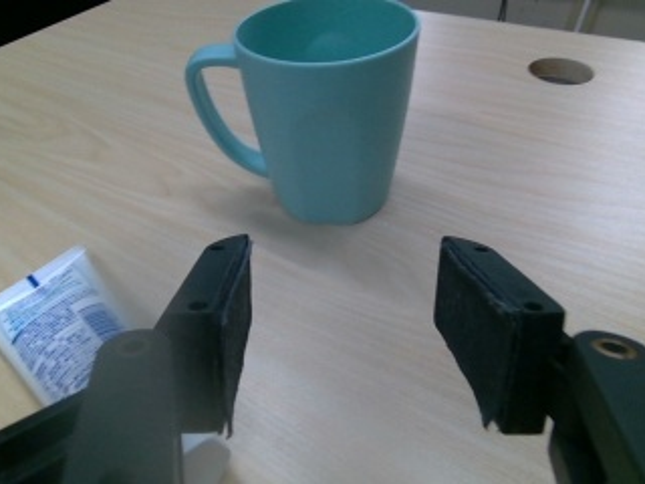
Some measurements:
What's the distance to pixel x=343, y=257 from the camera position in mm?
239 millimeters
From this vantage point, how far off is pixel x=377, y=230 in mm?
251 millimeters
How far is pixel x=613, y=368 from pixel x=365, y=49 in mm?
220 millimeters
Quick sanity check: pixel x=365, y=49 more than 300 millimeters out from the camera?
nope
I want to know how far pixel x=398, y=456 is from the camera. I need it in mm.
169 millimeters
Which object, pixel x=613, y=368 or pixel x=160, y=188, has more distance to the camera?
pixel x=160, y=188
